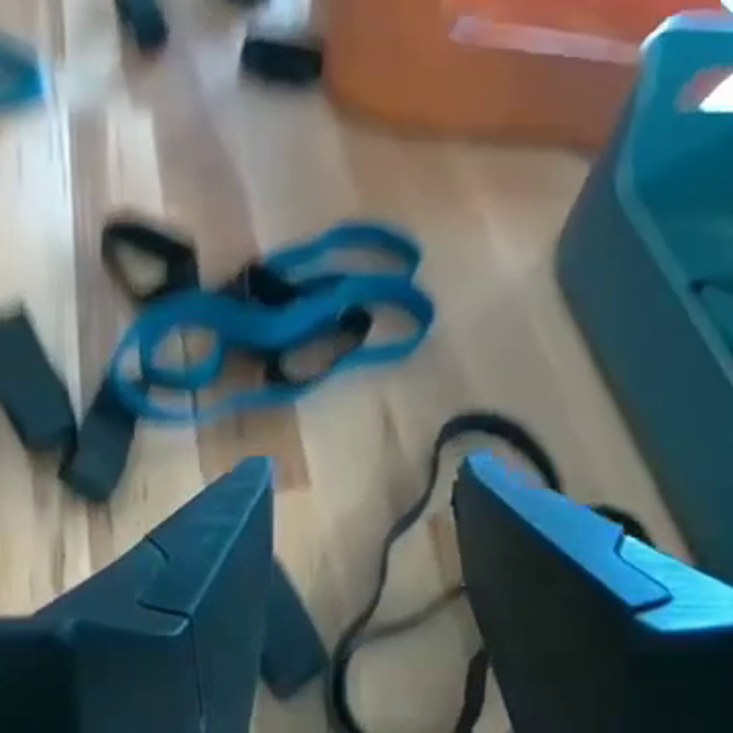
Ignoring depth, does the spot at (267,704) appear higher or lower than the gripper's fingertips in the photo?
Lower.

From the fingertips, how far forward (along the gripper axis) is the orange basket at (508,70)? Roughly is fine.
12 inches.

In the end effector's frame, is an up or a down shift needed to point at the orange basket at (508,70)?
Up.

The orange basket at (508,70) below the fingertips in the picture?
No.

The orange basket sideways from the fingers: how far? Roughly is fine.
4 inches right.

